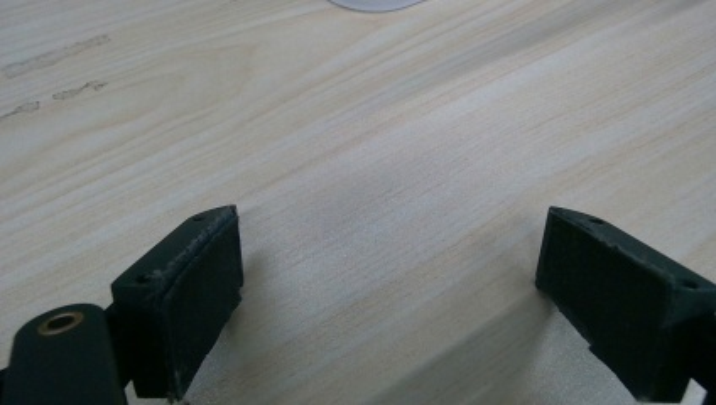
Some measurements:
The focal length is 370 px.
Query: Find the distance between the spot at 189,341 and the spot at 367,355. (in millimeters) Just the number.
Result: 66
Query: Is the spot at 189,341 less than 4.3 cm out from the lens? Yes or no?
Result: no
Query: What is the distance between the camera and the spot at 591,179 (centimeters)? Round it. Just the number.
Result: 15
